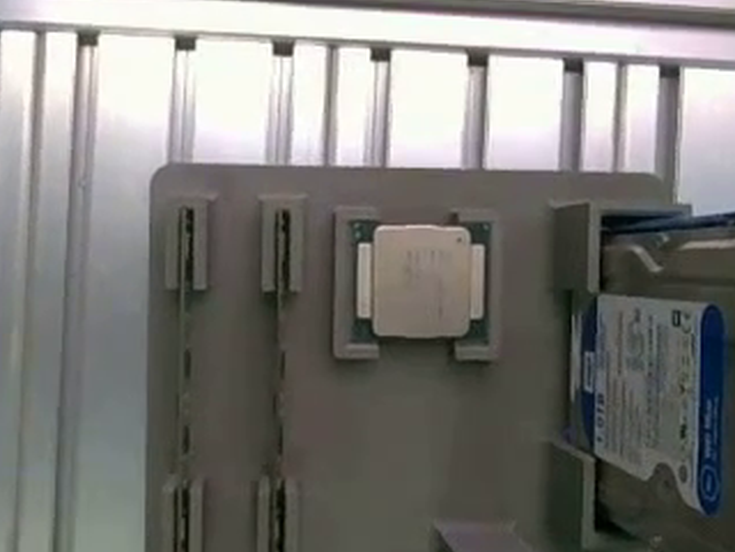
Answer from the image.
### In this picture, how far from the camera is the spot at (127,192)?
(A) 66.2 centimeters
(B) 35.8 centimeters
B

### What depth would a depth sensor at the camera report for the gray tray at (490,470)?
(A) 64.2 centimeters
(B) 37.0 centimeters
B

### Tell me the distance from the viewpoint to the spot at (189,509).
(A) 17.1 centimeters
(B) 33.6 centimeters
B

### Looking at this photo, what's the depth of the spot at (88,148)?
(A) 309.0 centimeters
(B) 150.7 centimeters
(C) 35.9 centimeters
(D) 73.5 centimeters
C

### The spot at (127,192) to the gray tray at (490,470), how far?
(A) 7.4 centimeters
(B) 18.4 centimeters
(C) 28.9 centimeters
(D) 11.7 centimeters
B

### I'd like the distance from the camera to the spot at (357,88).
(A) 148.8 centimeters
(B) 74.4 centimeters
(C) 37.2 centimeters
C

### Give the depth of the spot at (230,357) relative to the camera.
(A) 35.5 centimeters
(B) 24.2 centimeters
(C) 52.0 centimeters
A

